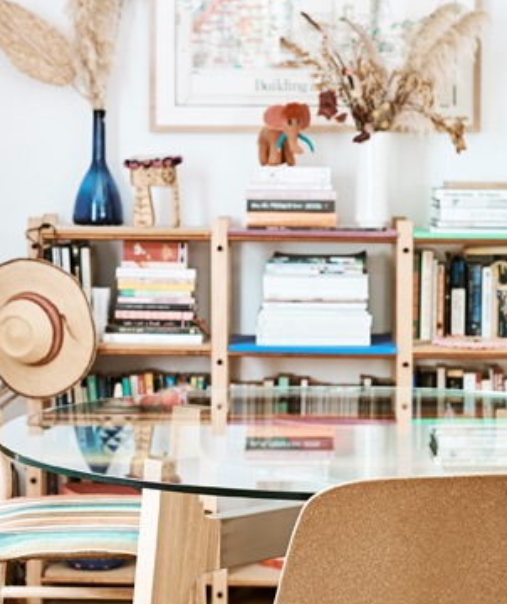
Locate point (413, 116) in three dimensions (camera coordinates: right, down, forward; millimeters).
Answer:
(457, -528, 4591)

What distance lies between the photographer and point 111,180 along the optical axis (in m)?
4.53

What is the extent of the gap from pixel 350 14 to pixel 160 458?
7.89ft

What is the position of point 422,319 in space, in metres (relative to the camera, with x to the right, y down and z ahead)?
(0.47, 0.05, 4.46)

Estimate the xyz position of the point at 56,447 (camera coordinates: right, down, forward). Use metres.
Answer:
(-0.32, 0.24, 2.62)

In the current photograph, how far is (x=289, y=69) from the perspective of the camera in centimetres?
462

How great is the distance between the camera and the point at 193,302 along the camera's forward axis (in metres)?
4.42

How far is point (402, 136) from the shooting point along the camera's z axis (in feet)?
15.2

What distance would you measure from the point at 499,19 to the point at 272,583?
1732mm

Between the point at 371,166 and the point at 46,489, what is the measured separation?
1.28 m

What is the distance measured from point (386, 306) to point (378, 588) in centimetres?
279

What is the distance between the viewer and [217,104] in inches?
183

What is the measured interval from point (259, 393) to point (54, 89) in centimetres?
166

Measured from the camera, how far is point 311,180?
4.39m

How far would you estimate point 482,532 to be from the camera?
196cm

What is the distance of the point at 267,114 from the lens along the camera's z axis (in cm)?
443

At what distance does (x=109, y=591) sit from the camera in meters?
3.67

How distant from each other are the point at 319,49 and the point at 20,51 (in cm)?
85
